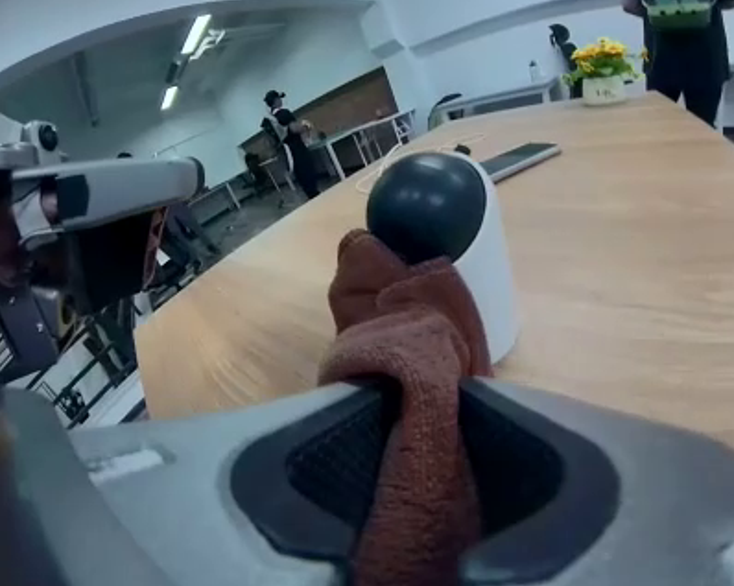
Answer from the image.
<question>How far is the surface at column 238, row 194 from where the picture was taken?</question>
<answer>621.0 centimeters</answer>
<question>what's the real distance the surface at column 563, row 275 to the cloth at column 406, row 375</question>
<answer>14.8 centimeters</answer>
